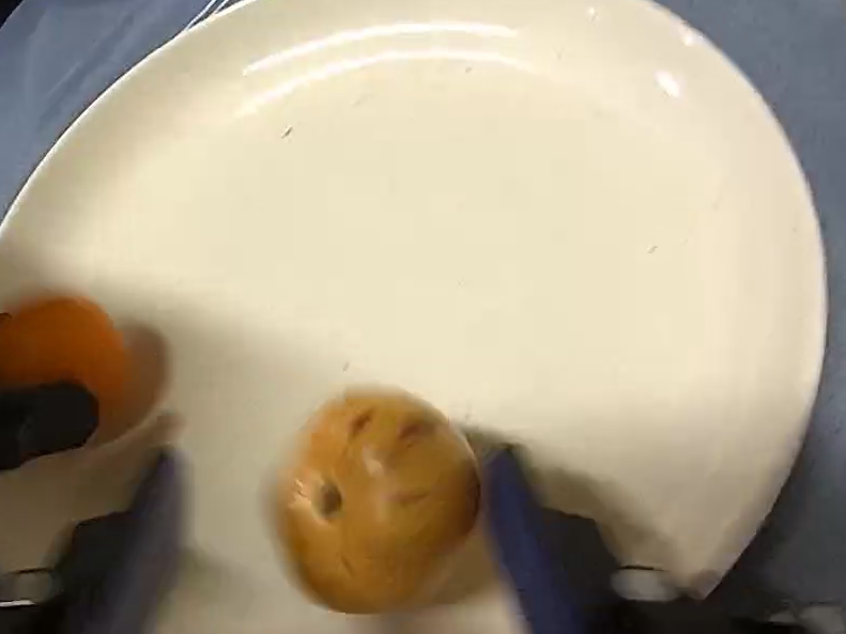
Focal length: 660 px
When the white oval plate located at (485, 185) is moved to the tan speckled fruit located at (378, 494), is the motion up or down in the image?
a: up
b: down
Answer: b
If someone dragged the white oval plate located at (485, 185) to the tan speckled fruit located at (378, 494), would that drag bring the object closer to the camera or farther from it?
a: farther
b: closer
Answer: b
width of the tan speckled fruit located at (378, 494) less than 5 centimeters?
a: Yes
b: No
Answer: a
